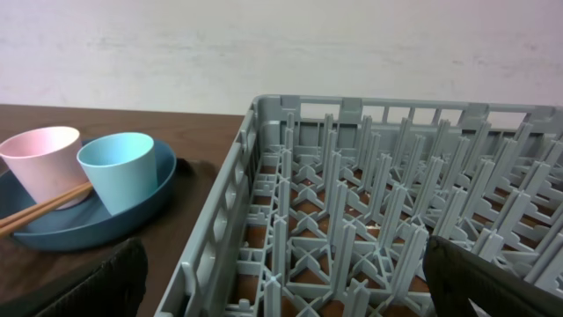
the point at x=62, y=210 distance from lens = 34.5 centimeters.
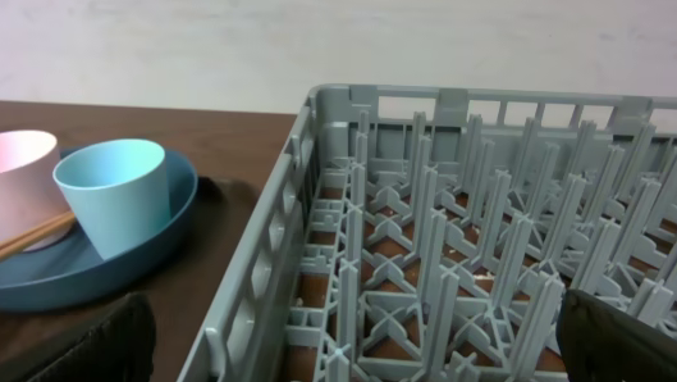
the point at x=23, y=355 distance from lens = 6.7 centimeters.
